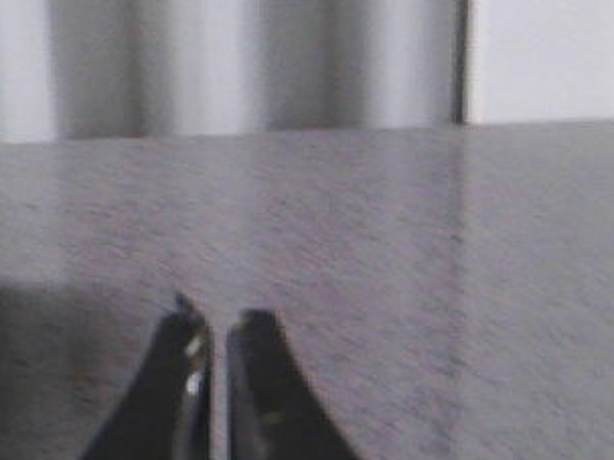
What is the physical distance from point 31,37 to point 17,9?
0.067 ft

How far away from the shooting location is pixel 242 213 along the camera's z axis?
517 mm

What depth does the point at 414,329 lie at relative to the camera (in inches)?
15.60

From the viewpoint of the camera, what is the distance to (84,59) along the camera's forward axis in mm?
642

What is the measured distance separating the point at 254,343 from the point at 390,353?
0.28 metres

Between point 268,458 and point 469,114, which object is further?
point 469,114

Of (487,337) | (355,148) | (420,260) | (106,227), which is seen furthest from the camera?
(355,148)

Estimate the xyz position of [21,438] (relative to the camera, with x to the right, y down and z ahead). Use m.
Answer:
(-0.093, 0.067, 0.326)

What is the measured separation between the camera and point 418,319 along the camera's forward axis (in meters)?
0.41

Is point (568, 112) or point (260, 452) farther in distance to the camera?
point (568, 112)

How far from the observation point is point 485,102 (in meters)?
0.67

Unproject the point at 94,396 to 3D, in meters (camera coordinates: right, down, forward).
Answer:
(-0.074, 0.058, 0.351)

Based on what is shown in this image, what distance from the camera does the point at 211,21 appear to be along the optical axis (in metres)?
0.64

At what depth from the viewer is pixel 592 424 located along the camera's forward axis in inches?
13.23

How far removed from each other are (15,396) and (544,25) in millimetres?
436

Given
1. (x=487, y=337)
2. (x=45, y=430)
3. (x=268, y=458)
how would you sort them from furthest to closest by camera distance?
(x=487, y=337) → (x=45, y=430) → (x=268, y=458)

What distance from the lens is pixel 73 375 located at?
14.29 inches

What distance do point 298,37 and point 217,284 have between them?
0.869 feet

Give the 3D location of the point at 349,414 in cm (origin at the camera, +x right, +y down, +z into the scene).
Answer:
(1.3, 6.0, 34.1)

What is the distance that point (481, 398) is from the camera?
35.0 cm

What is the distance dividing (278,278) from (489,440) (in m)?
0.14

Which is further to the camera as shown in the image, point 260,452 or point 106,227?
point 106,227

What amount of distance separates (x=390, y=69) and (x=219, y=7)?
12.1cm
